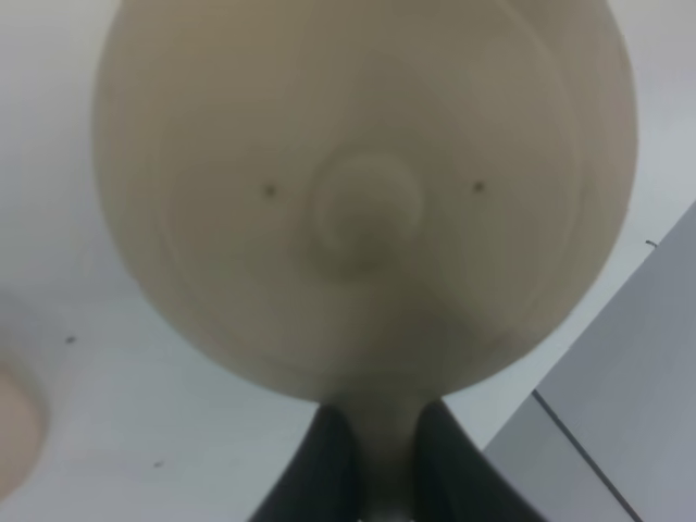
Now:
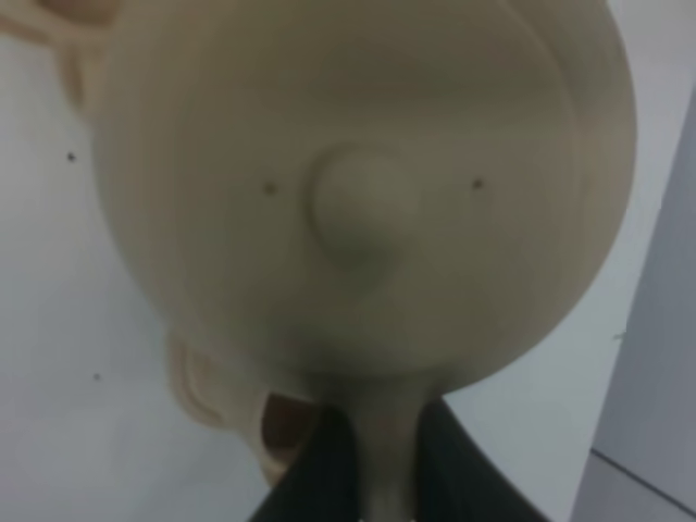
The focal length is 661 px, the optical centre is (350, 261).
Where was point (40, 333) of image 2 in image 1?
out of view
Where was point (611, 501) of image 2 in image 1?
[529, 449]
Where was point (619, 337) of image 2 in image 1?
[636, 244]
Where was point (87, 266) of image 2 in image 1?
out of view
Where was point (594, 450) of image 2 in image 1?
[535, 393]
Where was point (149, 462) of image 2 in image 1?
out of view
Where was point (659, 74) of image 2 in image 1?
out of view
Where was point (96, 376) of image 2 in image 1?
out of view
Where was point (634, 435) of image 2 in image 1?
[586, 391]
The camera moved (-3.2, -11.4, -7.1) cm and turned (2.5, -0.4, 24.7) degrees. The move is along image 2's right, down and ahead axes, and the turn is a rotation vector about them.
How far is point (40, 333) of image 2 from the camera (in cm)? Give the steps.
In image 1: out of view, so can't triangulate
Depth by eye ≈ 20.5 cm
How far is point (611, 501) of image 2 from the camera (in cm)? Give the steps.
In image 1: (529, 449)
Lens distortion: small
Corrected for the turn = (529, 449) rotated by (-2.5, 0.4, -24.7) degrees = (605, 385)
Parallax in y = 385 − 501 = -116 px
Pixels from centre = 385 − 261 = 124 px
Depth = (focal length × move down − pixels from centre × move ahead) ÷ parallax = (661 × (-11.4) − 124 × (-7.1)) ÷ (-116) = (-7535.4 − (-880.4)) ÷ (-116) = -6655 ÷ (-116) = 57.4 cm
